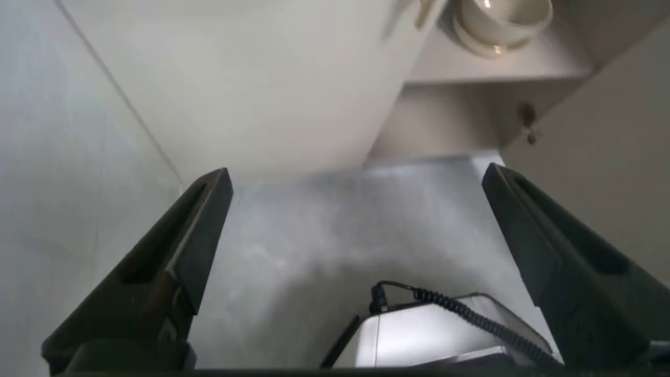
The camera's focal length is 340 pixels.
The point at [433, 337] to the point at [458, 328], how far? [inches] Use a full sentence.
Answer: In the real scene, the point at [433, 337] and the point at [458, 328] are separated by 1.9 in, point to point.
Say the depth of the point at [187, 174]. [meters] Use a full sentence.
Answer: The depth of the point at [187, 174] is 0.692 m.
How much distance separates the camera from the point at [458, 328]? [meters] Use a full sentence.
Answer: The point at [458, 328] lies at roughly 0.589 m from the camera.
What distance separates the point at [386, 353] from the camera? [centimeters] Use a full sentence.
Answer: Looking through the camera, the point at [386, 353] is about 55.8 cm away.
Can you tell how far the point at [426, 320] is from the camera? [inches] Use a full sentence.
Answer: The point at [426, 320] has a depth from the camera of 22.9 in.
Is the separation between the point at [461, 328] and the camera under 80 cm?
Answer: yes
